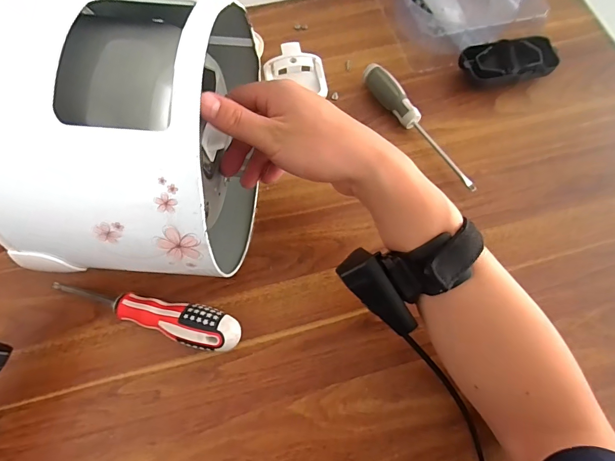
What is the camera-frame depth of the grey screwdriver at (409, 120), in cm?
42.0
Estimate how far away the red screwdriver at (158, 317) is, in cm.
33.7
